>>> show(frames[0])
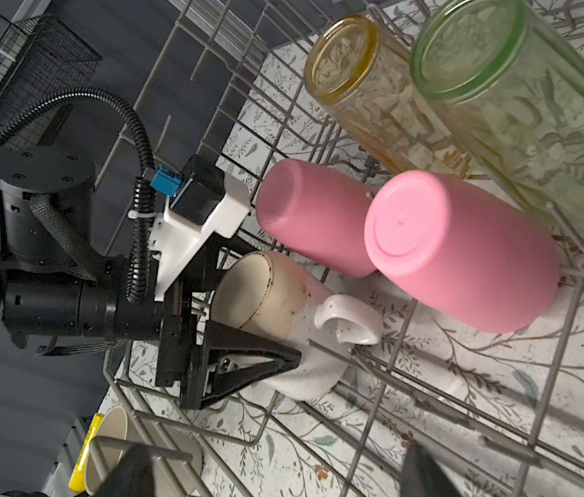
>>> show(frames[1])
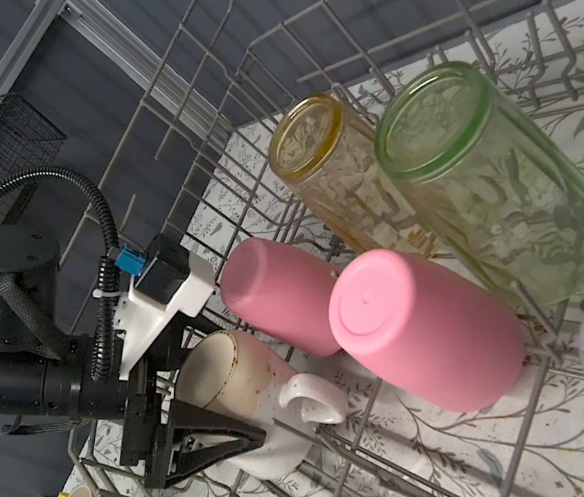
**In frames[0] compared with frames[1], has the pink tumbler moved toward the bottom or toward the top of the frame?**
toward the top

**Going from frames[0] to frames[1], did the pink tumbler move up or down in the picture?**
down

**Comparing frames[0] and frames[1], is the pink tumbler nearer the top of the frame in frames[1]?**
no

